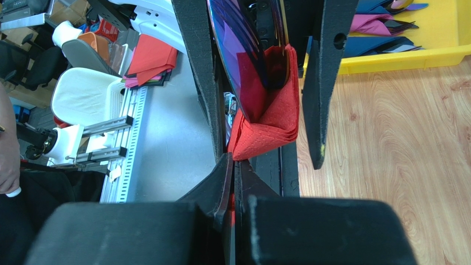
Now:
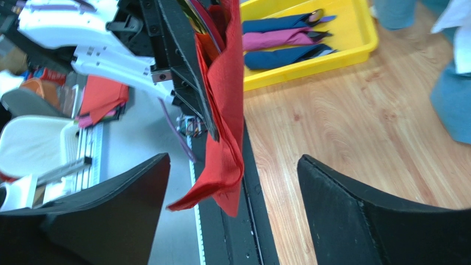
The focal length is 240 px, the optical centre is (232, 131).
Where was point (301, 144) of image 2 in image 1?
[353, 148]
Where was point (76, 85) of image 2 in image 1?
[126, 44]
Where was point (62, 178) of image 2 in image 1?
[105, 133]
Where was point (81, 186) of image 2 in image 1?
[120, 144]
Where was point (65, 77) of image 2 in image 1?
[117, 34]
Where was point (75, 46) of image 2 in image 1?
[135, 5]
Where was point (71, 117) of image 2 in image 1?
[118, 74]
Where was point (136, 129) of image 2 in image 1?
[178, 98]
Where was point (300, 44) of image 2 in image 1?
[374, 33]
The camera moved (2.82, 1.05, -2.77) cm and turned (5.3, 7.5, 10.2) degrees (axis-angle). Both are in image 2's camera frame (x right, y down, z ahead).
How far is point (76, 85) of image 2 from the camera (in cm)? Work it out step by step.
In image 1: (126, 44)
Lens distortion: small
Without the rotation = (126, 44) rotated by (-5.3, -7.5, -10.2) degrees = (77, 87)
Disparity in y = 87 - 85 = 2 px, too small to triangulate
Depth by eye ≈ 234.7 cm
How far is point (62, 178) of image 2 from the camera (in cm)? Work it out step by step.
In image 1: (105, 133)
Lens distortion: small
Without the rotation = (105, 133) rotated by (-5.3, -7.5, -10.2) degrees = (65, 184)
Disparity in y = 184 - 178 = 6 px, too small to triangulate
Depth by eye ≈ 81.0 cm
